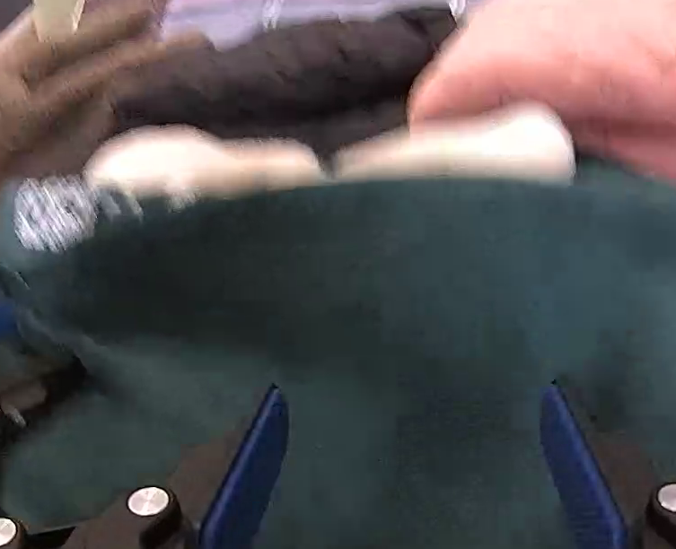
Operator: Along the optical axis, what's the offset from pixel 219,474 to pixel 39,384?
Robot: 0.101 metres
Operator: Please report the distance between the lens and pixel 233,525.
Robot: 0.081 metres
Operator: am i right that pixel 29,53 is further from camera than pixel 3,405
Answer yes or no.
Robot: Yes
